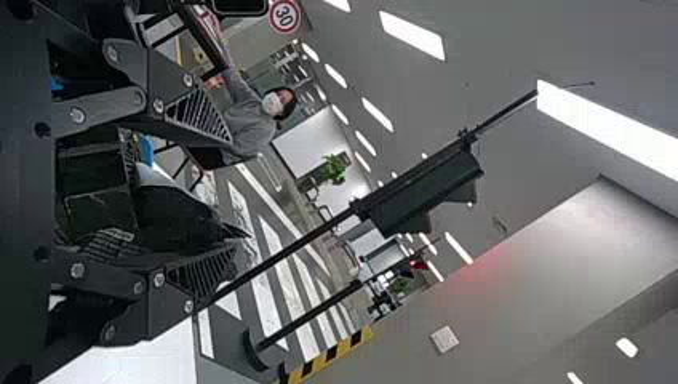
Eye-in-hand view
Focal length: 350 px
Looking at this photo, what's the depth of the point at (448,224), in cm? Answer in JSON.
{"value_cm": 680}
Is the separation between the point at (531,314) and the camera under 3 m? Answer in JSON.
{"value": true}
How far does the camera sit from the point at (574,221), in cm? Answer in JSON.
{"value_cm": 225}
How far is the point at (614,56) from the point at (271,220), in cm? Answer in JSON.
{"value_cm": 466}
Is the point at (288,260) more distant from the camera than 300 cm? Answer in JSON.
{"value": true}
